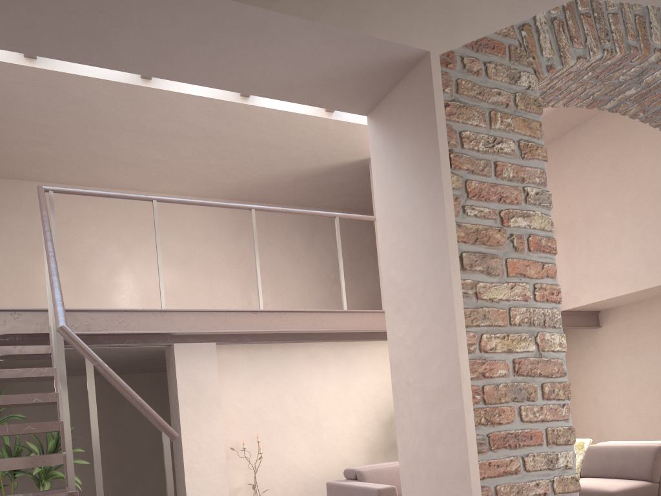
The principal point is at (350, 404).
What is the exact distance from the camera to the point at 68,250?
695 cm

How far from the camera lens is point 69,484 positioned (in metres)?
2.88

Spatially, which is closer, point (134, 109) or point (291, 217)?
point (134, 109)

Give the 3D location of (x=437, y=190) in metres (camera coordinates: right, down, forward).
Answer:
(0.26, -0.64, 1.74)

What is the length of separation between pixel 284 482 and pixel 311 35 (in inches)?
192

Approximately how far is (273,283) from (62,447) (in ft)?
17.0

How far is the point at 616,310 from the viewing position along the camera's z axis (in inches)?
283

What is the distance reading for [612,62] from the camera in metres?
2.23

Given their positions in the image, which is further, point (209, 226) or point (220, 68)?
point (209, 226)

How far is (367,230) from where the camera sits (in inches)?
350

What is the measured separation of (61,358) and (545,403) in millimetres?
2313

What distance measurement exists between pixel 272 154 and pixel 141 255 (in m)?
2.08

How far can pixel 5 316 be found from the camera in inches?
174

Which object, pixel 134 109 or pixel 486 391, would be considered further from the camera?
pixel 134 109

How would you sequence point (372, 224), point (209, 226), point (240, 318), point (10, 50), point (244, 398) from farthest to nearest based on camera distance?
point (372, 224), point (209, 226), point (244, 398), point (240, 318), point (10, 50)

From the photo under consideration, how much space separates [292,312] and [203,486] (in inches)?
72.4

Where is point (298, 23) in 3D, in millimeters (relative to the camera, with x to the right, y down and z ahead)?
(-138, -1013, 1556)

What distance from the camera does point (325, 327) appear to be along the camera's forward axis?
18.5 ft

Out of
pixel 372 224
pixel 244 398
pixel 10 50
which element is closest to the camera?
pixel 10 50

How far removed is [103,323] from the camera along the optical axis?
4.72 metres

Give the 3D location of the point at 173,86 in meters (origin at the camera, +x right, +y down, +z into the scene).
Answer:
(-1.59, -2.87, 5.29)

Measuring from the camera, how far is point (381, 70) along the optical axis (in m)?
1.80

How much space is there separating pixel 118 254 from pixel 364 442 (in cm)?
383
